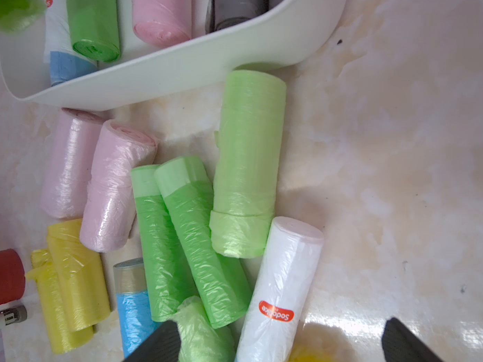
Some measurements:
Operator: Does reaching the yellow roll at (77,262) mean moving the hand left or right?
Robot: left
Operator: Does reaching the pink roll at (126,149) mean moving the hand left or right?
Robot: left
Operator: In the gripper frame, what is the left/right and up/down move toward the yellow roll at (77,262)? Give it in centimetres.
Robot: 25.1 centimetres to the left, 10.7 centimetres down
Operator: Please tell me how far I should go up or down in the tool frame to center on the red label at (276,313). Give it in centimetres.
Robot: 6.6 centimetres down
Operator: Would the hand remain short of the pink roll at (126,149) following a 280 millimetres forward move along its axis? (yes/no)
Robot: no
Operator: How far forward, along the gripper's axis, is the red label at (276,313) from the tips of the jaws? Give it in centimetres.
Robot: 6.3 centimetres
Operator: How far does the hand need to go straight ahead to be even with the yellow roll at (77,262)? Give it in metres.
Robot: 0.163 metres
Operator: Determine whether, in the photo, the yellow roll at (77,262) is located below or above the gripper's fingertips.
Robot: above
